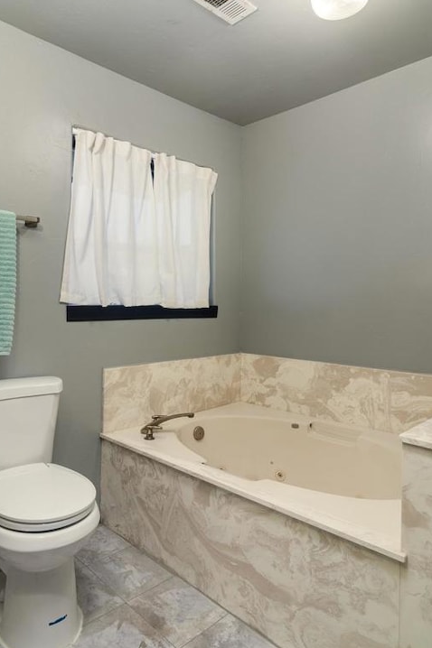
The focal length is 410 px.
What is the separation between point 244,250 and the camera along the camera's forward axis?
2.94 m

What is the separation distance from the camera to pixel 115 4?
1677mm

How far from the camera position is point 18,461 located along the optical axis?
169cm

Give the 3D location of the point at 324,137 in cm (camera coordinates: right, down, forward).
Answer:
(63, -110, 247)

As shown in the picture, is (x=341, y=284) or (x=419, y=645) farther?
(x=341, y=284)

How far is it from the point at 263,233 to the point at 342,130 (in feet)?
2.49

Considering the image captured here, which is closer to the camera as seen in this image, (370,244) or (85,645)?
(85,645)

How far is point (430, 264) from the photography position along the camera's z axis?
209cm

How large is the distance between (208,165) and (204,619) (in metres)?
2.45

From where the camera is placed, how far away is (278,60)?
208 cm

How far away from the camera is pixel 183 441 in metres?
2.35

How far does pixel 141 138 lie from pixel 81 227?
0.67 meters

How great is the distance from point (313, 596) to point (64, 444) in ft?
4.33

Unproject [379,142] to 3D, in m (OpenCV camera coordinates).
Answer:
(0.86, -0.97, 2.24)

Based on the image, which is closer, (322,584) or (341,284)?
(322,584)

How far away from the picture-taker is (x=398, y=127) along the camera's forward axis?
85.7 inches

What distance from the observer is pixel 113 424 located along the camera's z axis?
2.25 m

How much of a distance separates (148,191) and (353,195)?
1.15 meters

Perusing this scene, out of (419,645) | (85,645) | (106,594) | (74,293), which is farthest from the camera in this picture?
(74,293)

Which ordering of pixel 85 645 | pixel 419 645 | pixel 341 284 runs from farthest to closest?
pixel 341 284 → pixel 85 645 → pixel 419 645

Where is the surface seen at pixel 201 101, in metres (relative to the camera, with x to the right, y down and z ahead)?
(-0.09, -1.36, 2.53)

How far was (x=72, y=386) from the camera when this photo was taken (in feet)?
6.84

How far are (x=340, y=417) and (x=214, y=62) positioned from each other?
2019 millimetres
